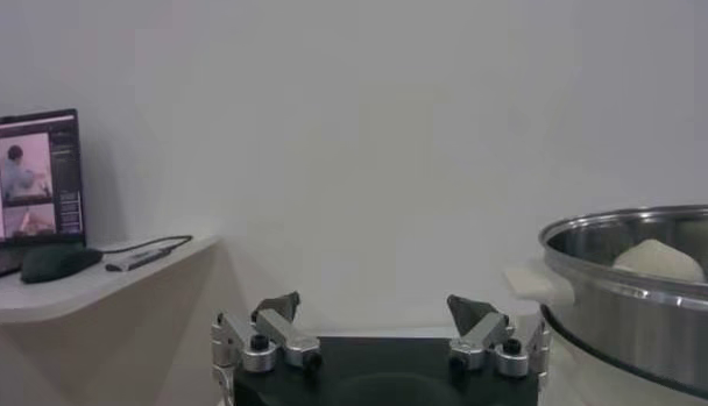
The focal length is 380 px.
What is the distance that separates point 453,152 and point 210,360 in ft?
2.049

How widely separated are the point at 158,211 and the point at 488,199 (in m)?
0.618

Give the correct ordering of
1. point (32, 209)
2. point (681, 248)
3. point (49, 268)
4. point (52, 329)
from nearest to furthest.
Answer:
point (681, 248) < point (49, 268) < point (32, 209) < point (52, 329)

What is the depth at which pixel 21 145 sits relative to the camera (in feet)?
2.384

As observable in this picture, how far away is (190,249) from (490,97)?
0.554 m

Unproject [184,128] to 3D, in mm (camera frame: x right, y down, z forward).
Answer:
(-317, -139, 722)

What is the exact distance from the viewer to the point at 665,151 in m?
0.592

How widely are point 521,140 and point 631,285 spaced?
0.422m

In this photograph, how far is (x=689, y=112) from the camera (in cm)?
57.9

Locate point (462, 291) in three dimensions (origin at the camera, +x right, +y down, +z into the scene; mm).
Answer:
(194, 157, 674)

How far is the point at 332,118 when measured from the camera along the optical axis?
67.6 centimetres

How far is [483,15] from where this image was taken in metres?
0.621

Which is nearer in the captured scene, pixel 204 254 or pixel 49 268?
pixel 49 268

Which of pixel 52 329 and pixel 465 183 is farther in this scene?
pixel 52 329

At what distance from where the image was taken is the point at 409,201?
0.671 metres

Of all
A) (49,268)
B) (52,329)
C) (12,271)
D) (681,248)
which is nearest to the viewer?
(681,248)

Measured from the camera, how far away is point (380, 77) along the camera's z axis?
0.656 m

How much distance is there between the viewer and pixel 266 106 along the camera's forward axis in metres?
0.693

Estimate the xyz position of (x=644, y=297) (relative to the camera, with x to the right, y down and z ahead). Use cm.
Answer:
(19.0, 6.2, 24.4)

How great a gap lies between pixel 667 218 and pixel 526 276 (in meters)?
0.205

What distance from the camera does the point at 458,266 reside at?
670mm

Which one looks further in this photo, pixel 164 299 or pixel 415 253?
pixel 164 299

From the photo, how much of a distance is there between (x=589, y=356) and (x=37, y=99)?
0.995 metres
